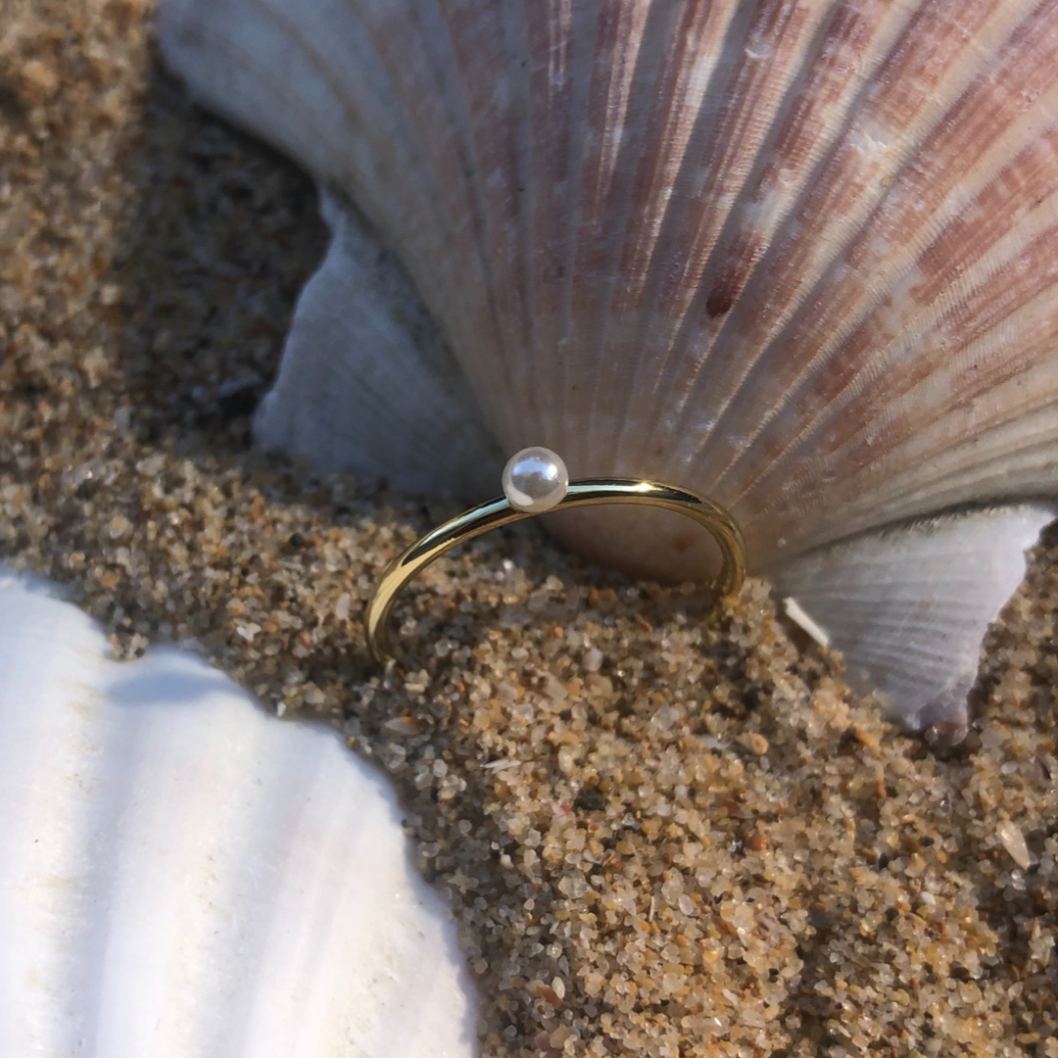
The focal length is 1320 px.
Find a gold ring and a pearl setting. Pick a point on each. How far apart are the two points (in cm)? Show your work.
Gold ring: at (542, 499), depth: about 6.6 cm
Pearl setting: at (536, 480), depth: about 6.6 cm
Gap in the image plane: about 0.1 cm
Depth gap = 6.6 - 6.6 = 0.0 cm
Straight-line distance = sqrt(gap in the image plane^2 + depth gap^2) = sqrt(0.1^2 + 0.0^2) = 0.1 cm
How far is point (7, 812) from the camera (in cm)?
6.5
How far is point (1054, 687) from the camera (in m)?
0.076
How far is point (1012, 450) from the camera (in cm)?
7.5
